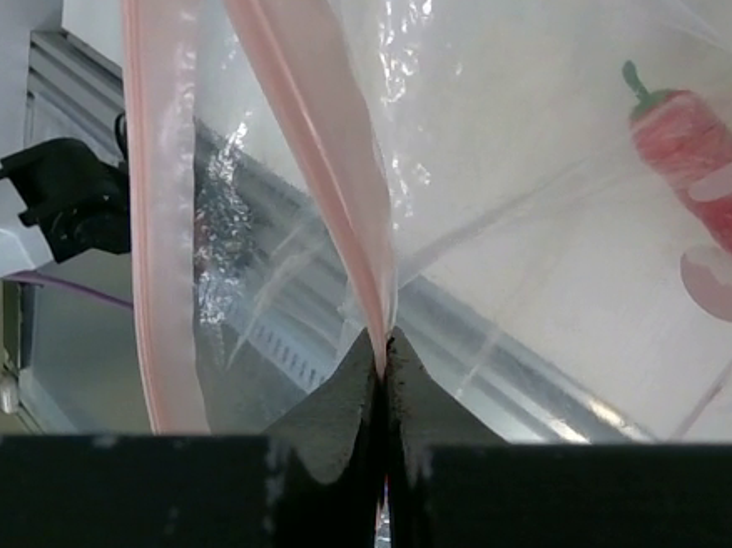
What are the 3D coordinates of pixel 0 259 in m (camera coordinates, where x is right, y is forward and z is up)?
(-0.271, 0.489, 0.011)

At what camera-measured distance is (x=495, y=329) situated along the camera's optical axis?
1.477ft

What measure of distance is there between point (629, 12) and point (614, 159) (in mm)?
83

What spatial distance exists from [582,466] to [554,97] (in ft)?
1.291

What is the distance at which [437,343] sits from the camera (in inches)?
19.02

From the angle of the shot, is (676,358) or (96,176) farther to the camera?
(96,176)

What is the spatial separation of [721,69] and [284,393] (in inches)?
16.33

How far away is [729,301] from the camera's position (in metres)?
0.350

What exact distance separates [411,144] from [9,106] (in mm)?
555

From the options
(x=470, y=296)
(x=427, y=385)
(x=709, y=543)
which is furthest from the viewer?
(x=470, y=296)

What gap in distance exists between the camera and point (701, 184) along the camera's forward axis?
1.141 feet

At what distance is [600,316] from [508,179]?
104 millimetres

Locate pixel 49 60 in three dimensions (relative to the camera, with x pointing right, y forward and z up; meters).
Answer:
(-0.350, 0.717, 0.236)

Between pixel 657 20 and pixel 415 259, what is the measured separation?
0.707ft

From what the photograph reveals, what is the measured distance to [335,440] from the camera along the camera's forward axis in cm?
8.1

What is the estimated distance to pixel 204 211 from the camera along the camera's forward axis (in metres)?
0.598

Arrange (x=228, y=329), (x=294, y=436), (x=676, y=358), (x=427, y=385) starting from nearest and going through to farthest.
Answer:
(x=294, y=436) < (x=427, y=385) < (x=676, y=358) < (x=228, y=329)

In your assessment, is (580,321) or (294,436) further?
(580,321)

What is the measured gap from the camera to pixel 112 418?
0.812 meters

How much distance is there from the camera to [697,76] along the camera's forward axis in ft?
1.124

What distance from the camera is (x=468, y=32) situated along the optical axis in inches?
16.26

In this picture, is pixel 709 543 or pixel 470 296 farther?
pixel 470 296

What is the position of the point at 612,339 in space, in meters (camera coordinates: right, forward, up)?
(0.152, 0.399, -0.040)
